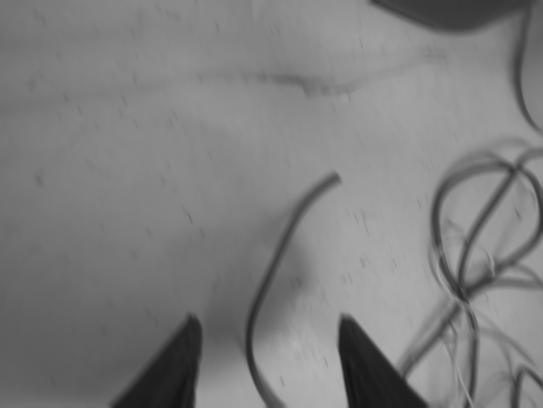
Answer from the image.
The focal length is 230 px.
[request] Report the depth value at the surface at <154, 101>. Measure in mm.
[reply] 94
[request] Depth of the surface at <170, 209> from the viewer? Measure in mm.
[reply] 97
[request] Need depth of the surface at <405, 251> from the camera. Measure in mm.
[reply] 130
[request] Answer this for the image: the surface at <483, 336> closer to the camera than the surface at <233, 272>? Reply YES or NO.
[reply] NO
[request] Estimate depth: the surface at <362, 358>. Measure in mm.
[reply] 75
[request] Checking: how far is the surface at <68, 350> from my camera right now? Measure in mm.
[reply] 90
